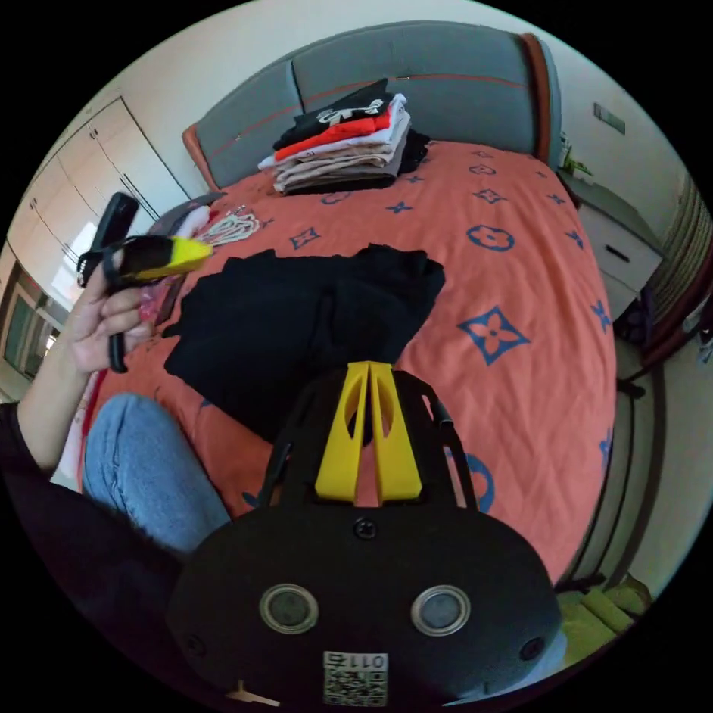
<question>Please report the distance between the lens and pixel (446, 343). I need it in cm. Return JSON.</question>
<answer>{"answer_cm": 21.9}</answer>
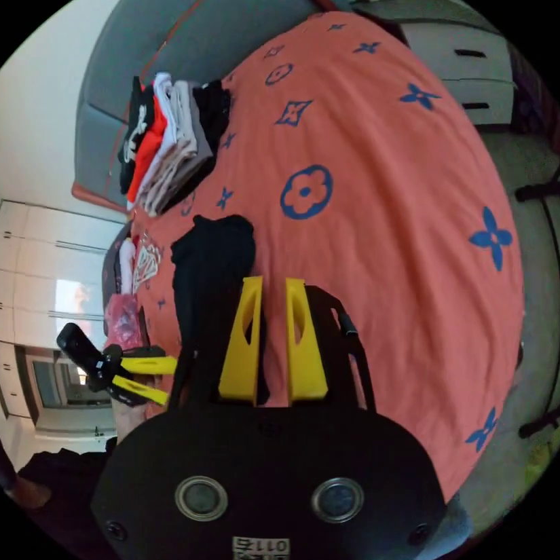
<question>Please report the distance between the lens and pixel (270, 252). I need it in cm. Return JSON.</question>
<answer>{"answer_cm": 25.3}</answer>
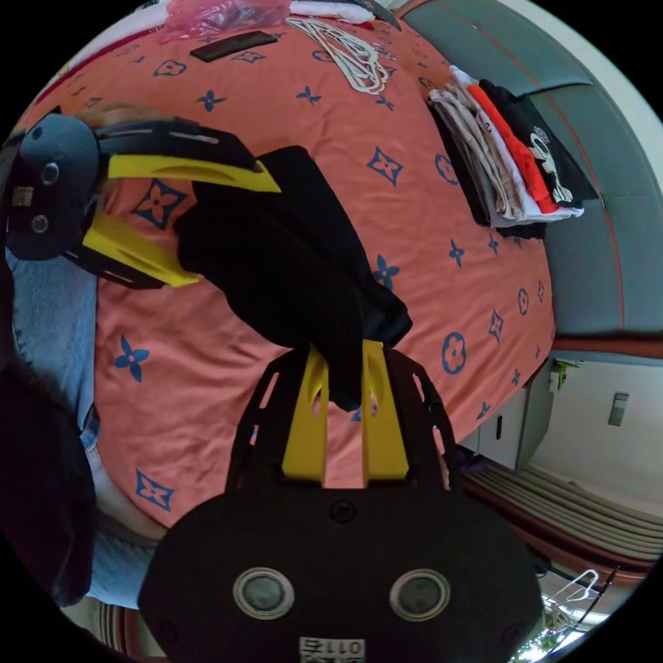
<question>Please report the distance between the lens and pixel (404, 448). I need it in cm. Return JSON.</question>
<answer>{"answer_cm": 6.3}</answer>
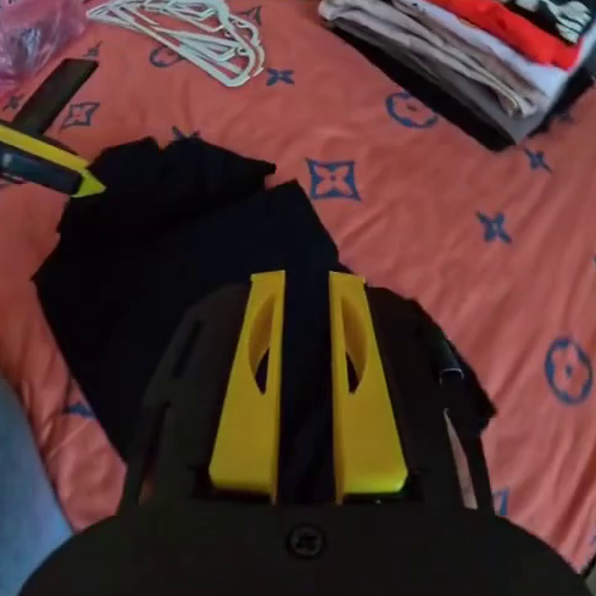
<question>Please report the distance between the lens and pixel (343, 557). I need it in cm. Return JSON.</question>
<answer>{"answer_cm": 4.5}</answer>
